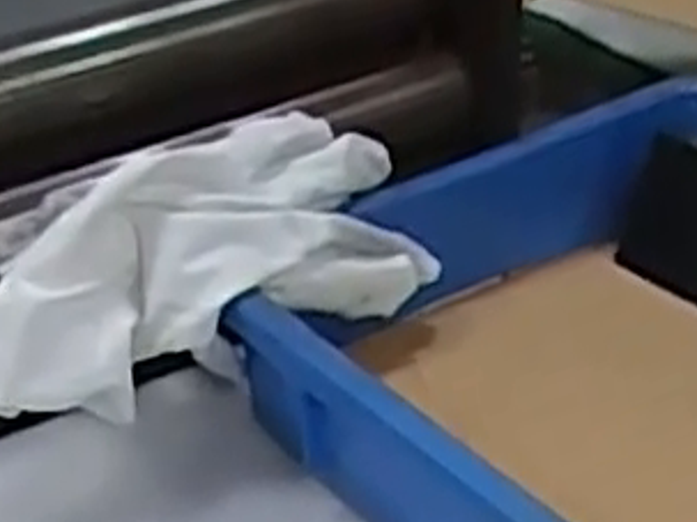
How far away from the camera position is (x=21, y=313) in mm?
440

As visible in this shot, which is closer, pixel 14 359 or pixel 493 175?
pixel 14 359

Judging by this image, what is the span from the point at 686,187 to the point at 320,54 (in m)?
0.143

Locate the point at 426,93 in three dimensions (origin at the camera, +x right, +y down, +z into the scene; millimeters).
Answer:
(31, -66, 569)

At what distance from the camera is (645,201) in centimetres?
53.3

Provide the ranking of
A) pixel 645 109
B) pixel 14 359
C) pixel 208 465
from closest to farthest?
pixel 14 359, pixel 208 465, pixel 645 109

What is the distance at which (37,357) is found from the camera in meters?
0.442

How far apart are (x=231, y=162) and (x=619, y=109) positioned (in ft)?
0.532

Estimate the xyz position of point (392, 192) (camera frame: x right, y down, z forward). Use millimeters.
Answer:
(15, -24, 507)

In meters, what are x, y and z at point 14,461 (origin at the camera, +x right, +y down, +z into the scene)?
(-0.113, 0.068, 0.492)

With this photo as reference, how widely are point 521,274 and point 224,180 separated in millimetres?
138

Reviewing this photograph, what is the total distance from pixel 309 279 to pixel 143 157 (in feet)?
0.221

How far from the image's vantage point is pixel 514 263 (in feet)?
1.794

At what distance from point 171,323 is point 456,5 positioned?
0.184m

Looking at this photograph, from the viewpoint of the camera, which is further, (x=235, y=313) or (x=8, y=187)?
(x=8, y=187)

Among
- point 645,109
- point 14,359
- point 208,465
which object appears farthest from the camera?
point 645,109

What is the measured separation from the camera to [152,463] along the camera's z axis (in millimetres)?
494

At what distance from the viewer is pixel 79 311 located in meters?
0.448

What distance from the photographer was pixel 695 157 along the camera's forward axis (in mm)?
516

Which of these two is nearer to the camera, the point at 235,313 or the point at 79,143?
the point at 235,313

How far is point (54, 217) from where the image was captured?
45.8cm

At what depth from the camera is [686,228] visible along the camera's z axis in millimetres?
514

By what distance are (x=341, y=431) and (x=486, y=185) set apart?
124 mm
